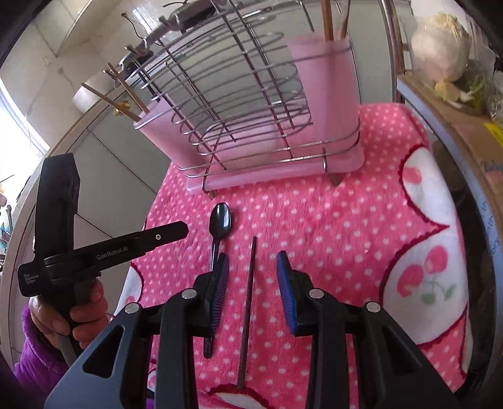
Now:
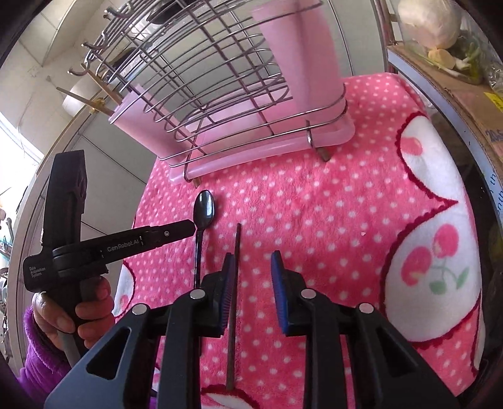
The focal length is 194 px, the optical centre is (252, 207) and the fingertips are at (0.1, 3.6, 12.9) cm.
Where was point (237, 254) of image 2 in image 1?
[252, 265]
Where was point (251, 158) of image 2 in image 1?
[268, 177]
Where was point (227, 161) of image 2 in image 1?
[246, 178]
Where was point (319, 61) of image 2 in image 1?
[342, 99]
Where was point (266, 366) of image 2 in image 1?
[275, 366]
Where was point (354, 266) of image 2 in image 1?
[357, 278]
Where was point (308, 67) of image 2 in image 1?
[331, 103]
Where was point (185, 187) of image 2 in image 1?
[200, 197]
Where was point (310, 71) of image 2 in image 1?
[333, 107]
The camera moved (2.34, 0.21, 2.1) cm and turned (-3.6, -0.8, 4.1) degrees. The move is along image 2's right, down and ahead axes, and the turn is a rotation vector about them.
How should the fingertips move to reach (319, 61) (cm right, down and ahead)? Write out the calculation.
Same point in image 1: (342, 99)
Lens distortion: too large to triangulate
Depth by eye ≈ 11.6 cm
Right of the camera ≈ 5.4 cm
Down from the camera ≈ -11.7 cm
Offset = (right, down, depth) - fingertips = (5.4, -11.7, 11.6) - (0.1, 3.6, 12.9) = (5.3, -15.3, -1.3) cm
Would the fingertips close on that exact spot? no
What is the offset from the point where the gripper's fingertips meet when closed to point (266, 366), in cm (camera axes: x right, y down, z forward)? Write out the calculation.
Same point in image 1: (275, 366)
Lens distortion: too large to triangulate
Depth by eye ≈ 13.2 cm
Right of the camera ≈ 1.3 cm
Down from the camera ≈ 14.5 cm
Offset = (right, down, depth) - fingertips = (1.3, 14.5, 13.2) - (0.1, 3.6, 12.9) = (1.2, 10.9, 0.3) cm
Would the fingertips close on that exact spot? no
